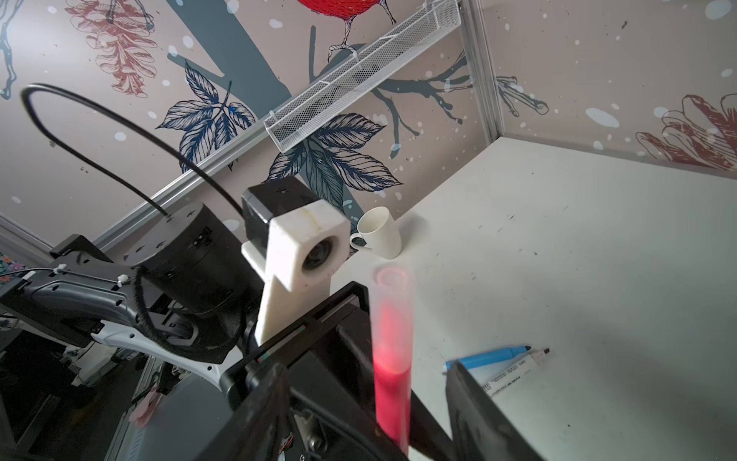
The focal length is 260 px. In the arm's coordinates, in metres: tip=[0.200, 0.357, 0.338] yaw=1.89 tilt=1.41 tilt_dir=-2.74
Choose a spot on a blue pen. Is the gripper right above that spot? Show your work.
Blue pen: pixel (497, 356)
Spot straight below the gripper: (387, 396)
Gap right in the picture ≈ 0.056 m
Gap up in the picture ≈ 0.149 m
Picture right, in the arm's axes = (cos(yaw), sin(yaw)) = (cos(1.89), sin(1.89)) = (-0.314, 0.949)
Picture up, in the arm's axes = (-sin(yaw), cos(yaw)) = (-0.949, -0.314)
Move = gap right × picture right + gap up × picture up = 0.056 × (-0.314, 0.949) + 0.149 × (-0.949, -0.314) = (-0.159, 0.006) m
Goal = tip + move = (0.200, 0.357) + (-0.159, 0.006) = (0.041, 0.363) m
Distance to move = √((-0.159)² + 0.006²) = 0.159 m
Lined up (within 0.02 m)? 0.159 ≥ 0.02, so no
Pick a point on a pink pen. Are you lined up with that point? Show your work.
Pink pen: pixel (390, 287)
Spot straight below the gripper: (387, 396)
Gap right in the picture ≈ 0.022 m
Gap up in the picture ≈ 0.009 m
Picture right, in the arm's axes = (cos(yaw), sin(yaw)) = (cos(1.89), sin(1.89)) = (-0.314, 0.949)
Picture up, in the arm's axes = (-sin(yaw), cos(yaw)) = (-0.949, -0.314)
Move = gap right × picture right + gap up × picture up = 0.022 × (-0.314, 0.949) + 0.009 × (-0.949, -0.314) = (-0.015, 0.018) m
Goal = tip + move = (0.200, 0.357) + (-0.015, 0.018) = (0.185, 0.375) m
Distance to move = √((-0.015)² + 0.018²) = 0.023 m
Lined up (within 0.02 m)? 0.023 ≥ 0.02, so no
